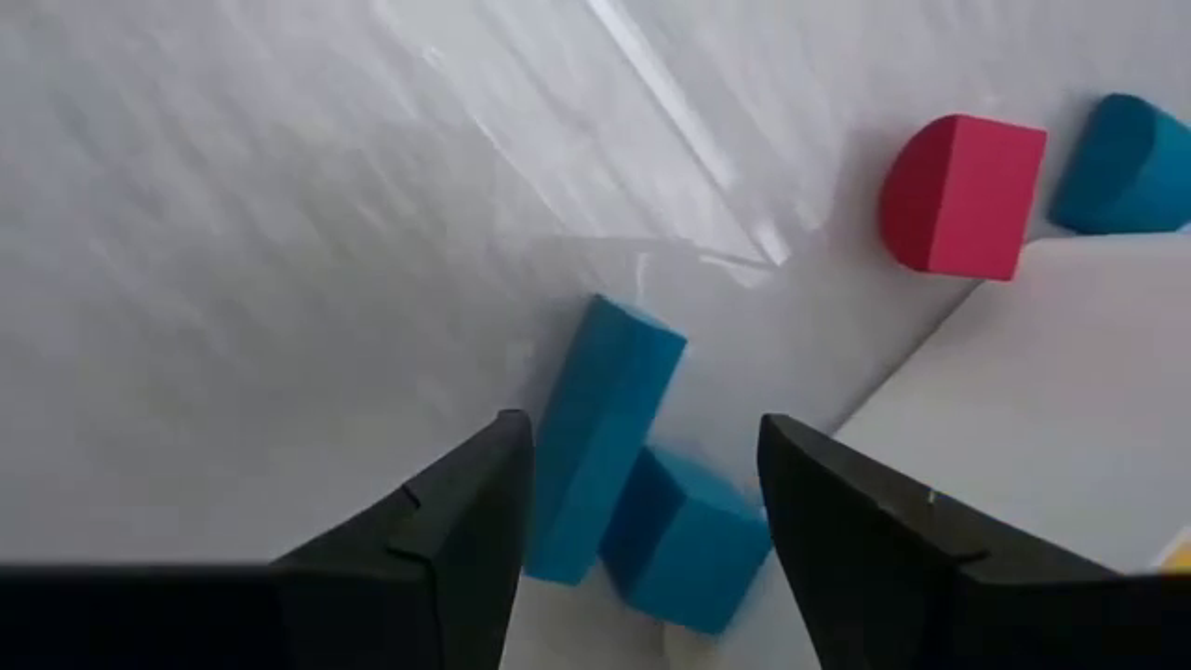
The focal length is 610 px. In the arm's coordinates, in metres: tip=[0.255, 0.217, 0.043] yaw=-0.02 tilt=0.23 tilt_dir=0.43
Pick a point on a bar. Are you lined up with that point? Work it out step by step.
Bar: at (600, 438)
Where the gripper would land: (617, 393)
Error right in the image ≈ -0.004 m
Error up in the image ≈ -0.010 m
Image right, in the arm's axes = (cos(yaw), sin(yaw)) = (cos(-0.02), sin(-0.02)) = (1.000, -0.020)
Image up, in the arm's axes = (-sin(yaw), cos(yaw)) = (0.020, 1.000)
Move = error right * image right + error up * image up = -0.004 * (1.000, -0.020) + (-0.010) * (0.020, 1.000) = (-0.004, -0.010) m
Target = tip + move = (0.255, 0.217) + (-0.004, -0.010) = (0.251, 0.207) m
Length of the move = sqrt((-0.004)^2 + (-0.010)^2) = 0.011 m
Lined up (within 0.02 m)? 0.011 < 0.02, so yes
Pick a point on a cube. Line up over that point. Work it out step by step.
Cube: at (693, 540)
Where the gripper would land: (617, 393)
Error right in the image ≈ 0.018 m
Error up in the image ≈ -0.038 m
Image right, in the arm's axes = (cos(yaw), sin(yaw)) = (cos(-0.02), sin(-0.02)) = (1.000, -0.020)
Image up, in the arm's axes = (-sin(yaw), cos(yaw)) = (0.020, 1.000)
Move = error right * image right + error up * image up = 0.018 * (1.000, -0.020) + (-0.038) * (0.020, 1.000) = (0.017, -0.038) m
Target = tip + move = (0.255, 0.217) + (0.017, -0.038) = (0.272, 0.179) m
Length of the move = sqrt(0.017^2 + (-0.038)^2) = 0.042 m
Lined up before moving (within 0.02 m)? 0.042 >= 0.02, so no
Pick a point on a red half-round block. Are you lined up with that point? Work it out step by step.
Red half-round block: at (959, 196)
Where the gripper would land: (617, 393)
Error right in the image ≈ 0.088 m
Error up in the image ≈ 0.042 m
Image right, in the arm's axes = (cos(yaw), sin(yaw)) = (cos(-0.02), sin(-0.02)) = (1.000, -0.020)
Image up, in the arm's axes = (-sin(yaw), cos(yaw)) = (0.020, 1.000)
Move = error right * image right + error up * image up = 0.088 * (1.000, -0.020) + 0.042 * (0.020, 1.000) = (0.089, 0.040) m
Target = tip + move = (0.255, 0.217) + (0.089, 0.040) = (0.344, 0.257) m
Length of the move = sqrt(0.089^2 + 0.040^2) = 0.098 m
Lined up (within 0.02 m)? 0.098 >= 0.02, so no
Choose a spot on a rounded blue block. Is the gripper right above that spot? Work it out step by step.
Rounded blue block: at (1126, 159)
Where the gripper would land: (617, 393)
Error right in the image ≈ 0.150 m
Error up in the image ≈ 0.051 m
Image right, in the arm's axes = (cos(yaw), sin(yaw)) = (cos(-0.02), sin(-0.02)) = (1.000, -0.020)
Image up, in the arm's axes = (-sin(yaw), cos(yaw)) = (0.020, 1.000)
Move = error right * image right + error up * image up = 0.150 * (1.000, -0.020) + 0.051 * (0.020, 1.000) = (0.151, 0.048) m
Target = tip + move = (0.255, 0.217) + (0.151, 0.048) = (0.406, 0.265) m
Length of the move = sqrt(0.151^2 + 0.048^2) = 0.158 m
Lined up (within 0.02 m)? 0.158 >= 0.02, so no
